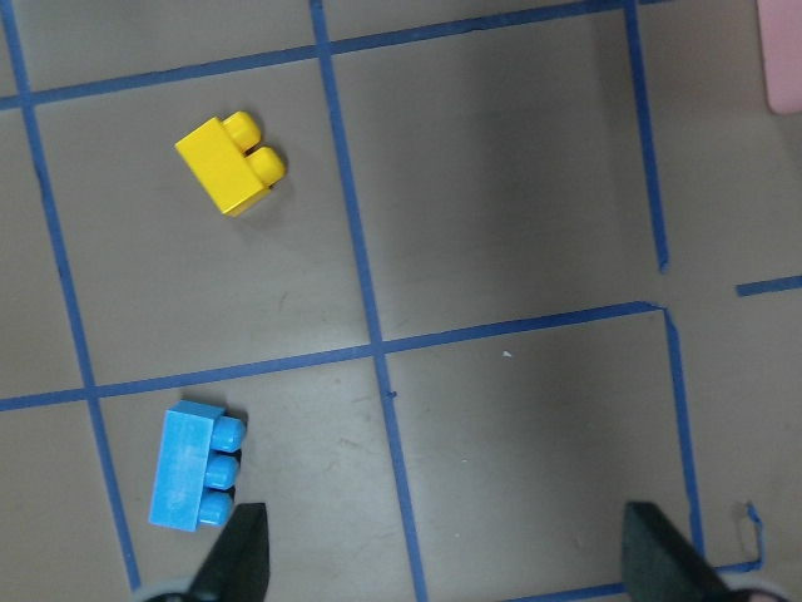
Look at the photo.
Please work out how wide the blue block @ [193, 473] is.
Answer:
0.06 meters
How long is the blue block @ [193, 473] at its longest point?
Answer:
0.10 meters
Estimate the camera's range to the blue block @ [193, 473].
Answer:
0.46 meters
